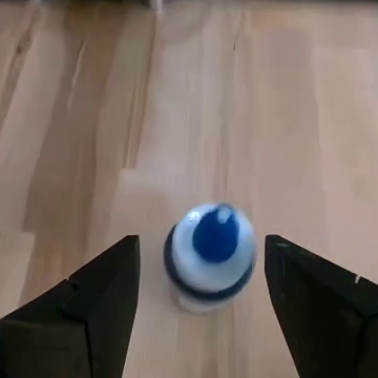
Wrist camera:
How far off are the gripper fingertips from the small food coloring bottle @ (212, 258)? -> 0.2 inches.
